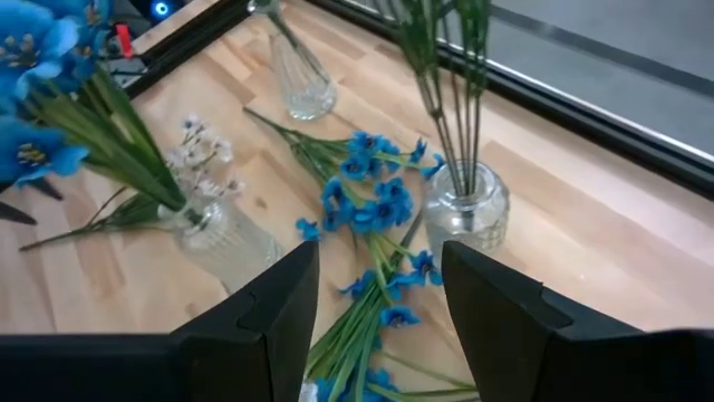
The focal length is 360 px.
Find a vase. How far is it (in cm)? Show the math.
Pixel: (308, 93)
Edges: (271, 65), (307, 48)
Size in the image = sqrt((307 - 271)^2 + (65 - 48)^2) = 40 px
Real size ≈ 4.8 cm
Depth = focal length * real size / size in the image = 360 * 4.8 / 40 = 43.2 cm
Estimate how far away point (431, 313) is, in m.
0.30
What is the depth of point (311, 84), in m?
0.45
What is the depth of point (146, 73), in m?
0.61
